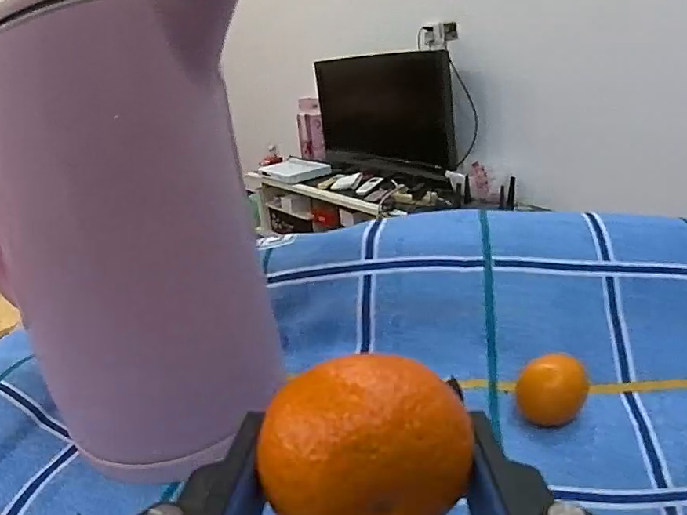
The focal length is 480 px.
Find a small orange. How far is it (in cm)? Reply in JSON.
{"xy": [368, 444], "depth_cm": 8.7}
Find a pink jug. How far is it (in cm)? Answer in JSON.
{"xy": [89, 105], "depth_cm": 14.4}
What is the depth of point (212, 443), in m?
0.219
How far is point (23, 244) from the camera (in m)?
0.163
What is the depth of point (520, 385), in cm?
22.6
